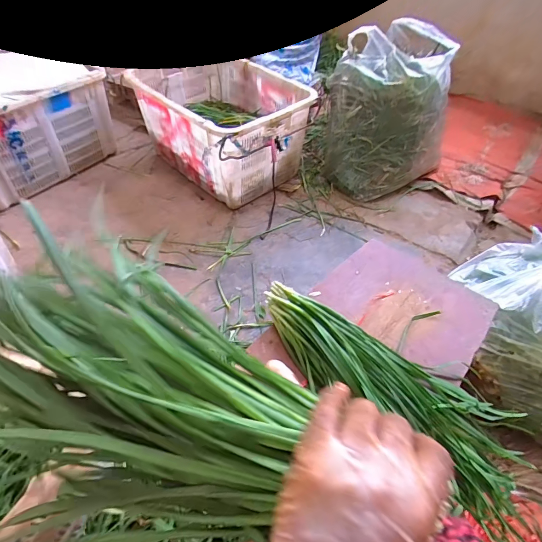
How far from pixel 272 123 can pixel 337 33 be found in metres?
1.446

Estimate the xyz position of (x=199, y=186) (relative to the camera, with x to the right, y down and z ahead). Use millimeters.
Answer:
(-311, -367, 1511)

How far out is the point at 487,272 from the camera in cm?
96.0

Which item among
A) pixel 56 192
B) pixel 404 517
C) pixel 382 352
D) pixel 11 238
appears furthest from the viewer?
pixel 56 192

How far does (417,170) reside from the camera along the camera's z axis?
57.64 inches

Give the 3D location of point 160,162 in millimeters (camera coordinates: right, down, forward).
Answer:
(-522, -515, 1645)

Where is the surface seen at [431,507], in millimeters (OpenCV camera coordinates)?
(88, 130, 191)

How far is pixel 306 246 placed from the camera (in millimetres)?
1293

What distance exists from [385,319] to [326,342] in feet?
0.597

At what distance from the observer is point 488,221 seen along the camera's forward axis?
4.567 ft

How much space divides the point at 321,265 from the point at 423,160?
68.3 centimetres

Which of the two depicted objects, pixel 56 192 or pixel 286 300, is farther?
pixel 56 192

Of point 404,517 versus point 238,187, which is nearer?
point 404,517

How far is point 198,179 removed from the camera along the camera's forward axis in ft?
4.863

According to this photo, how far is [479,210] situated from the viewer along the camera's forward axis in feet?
4.651

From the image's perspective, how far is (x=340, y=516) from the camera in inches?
7.24

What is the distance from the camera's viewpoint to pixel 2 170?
49.81 inches

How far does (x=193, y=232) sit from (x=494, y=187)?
1.300m

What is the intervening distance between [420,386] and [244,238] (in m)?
0.862

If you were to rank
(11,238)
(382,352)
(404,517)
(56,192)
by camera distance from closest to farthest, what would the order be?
(404,517) < (382,352) < (11,238) < (56,192)

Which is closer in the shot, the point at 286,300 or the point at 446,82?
the point at 286,300

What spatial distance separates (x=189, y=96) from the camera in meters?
1.649

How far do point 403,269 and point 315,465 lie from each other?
0.667 m
